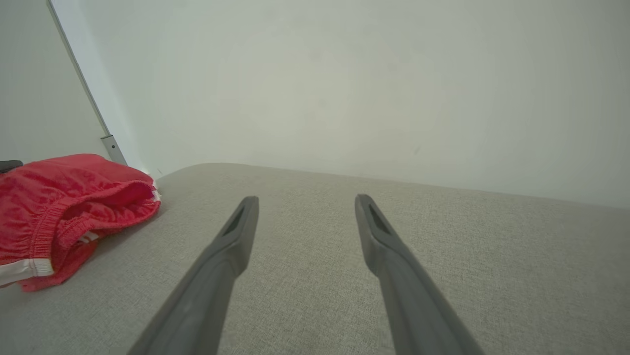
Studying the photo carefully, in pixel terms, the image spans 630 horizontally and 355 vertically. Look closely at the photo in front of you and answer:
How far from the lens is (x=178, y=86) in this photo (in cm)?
74.0

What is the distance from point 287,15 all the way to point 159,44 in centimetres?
46.1

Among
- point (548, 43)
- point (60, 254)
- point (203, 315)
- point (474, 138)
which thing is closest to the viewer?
point (203, 315)

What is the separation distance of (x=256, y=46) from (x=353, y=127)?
303 millimetres

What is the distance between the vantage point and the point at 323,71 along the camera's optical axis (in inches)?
20.36

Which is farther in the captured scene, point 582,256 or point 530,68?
point 530,68

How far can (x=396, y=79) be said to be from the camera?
457 millimetres

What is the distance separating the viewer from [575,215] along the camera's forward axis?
26.7 centimetres

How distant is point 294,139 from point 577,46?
536mm

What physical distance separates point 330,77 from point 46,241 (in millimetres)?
507

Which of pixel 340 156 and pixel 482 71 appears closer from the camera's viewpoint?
pixel 482 71

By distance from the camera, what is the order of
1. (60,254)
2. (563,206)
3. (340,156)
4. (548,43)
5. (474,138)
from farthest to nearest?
1. (340,156)
2. (474,138)
3. (548,43)
4. (563,206)
5. (60,254)

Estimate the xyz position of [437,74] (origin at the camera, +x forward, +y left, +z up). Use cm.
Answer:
(42.3, -21.9, 18.1)

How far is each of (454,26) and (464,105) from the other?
13.0 cm

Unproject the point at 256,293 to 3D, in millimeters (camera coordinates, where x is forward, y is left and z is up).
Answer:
(211, 51, -102)

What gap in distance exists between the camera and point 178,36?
0.662 metres

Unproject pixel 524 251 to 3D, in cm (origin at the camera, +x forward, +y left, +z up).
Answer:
(22.0, -19.8, -7.0)

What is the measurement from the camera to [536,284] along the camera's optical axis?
0.610 ft

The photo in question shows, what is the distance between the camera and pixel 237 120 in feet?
2.265

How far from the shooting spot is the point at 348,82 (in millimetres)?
501

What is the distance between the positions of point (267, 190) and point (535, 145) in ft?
1.501

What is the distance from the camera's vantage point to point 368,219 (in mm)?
93

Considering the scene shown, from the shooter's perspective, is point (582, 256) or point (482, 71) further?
point (482, 71)
